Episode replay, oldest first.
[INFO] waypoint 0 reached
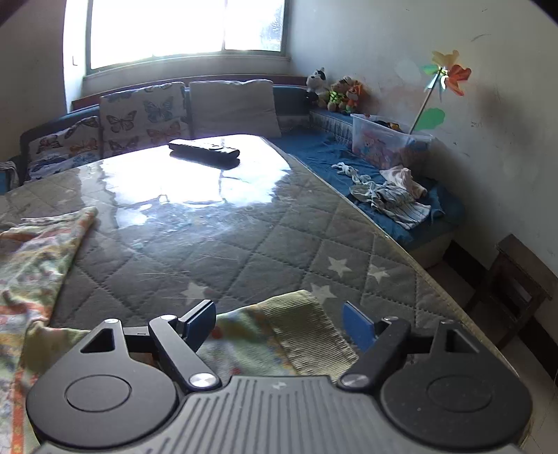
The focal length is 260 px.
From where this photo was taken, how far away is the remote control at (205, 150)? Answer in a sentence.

The scene depth at the remote control at (205, 150) is 0.4 m.

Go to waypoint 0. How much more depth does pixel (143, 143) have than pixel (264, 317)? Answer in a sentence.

Taking pixel (264, 317) as the reference, pixel (143, 143) is farther away by 1.2 m.

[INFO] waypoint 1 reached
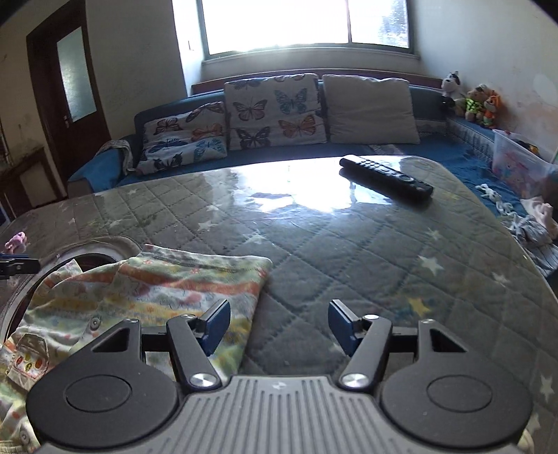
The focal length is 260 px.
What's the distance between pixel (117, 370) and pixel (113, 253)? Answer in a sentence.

The direct distance between pixel (117, 370) and pixel (113, 253) works out to 0.3 m.

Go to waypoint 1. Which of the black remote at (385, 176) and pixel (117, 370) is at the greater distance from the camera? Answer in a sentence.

Between the black remote at (385, 176) and pixel (117, 370), the more distant from the lens is the black remote at (385, 176).

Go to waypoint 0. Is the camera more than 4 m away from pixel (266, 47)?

no

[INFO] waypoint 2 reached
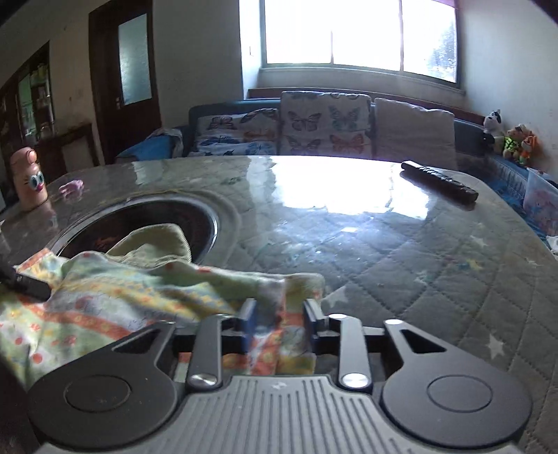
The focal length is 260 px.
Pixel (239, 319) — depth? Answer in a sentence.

Along the camera's viewing axis, pixel (239, 319) is 0.1 m out.

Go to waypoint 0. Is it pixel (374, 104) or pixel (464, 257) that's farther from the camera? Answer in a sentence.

In terms of distance to the camera, between pixel (374, 104) and pixel (464, 257) the larger belongs to pixel (374, 104).

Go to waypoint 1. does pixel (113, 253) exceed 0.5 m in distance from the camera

no

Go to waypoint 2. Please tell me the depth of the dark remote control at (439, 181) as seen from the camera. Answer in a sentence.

The distance from the camera to the dark remote control at (439, 181) comes out to 0.4 m.

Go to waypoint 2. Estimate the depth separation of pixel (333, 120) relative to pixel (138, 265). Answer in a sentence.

Pixel (333, 120) is more remote from the camera than pixel (138, 265) by 1.3 m.

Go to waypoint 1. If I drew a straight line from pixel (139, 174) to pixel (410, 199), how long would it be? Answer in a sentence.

As the crow flies, pixel (139, 174) to pixel (410, 199) is 1.6 m.

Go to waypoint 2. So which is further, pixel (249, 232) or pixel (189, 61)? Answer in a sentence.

Comparing pixel (189, 61) and pixel (249, 232), the more distant object is pixel (189, 61).

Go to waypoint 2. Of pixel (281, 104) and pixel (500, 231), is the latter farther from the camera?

no

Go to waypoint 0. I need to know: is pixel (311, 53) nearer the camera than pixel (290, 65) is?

yes

